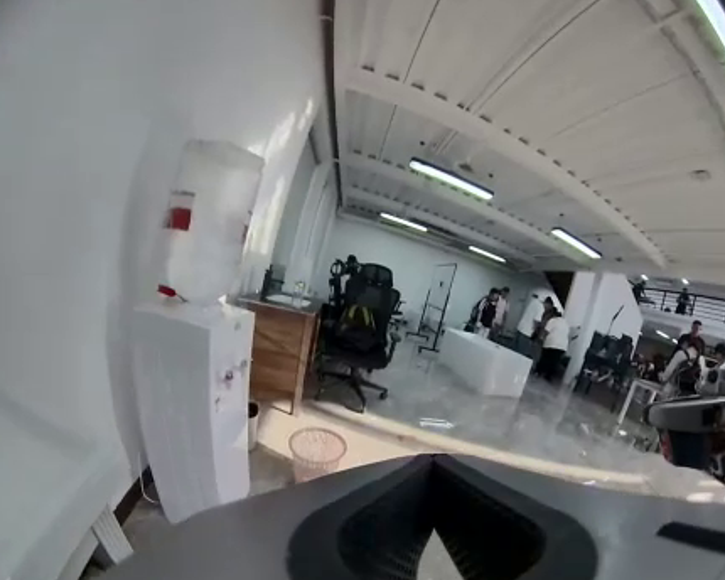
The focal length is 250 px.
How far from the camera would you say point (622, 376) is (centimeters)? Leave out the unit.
266.5
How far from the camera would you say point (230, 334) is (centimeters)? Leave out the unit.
76.6
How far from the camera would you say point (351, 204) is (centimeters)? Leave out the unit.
579.5
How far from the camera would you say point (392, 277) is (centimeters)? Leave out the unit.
251.4
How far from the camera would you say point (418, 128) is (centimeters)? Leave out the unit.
285.8
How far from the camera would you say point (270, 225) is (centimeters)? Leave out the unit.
225.2
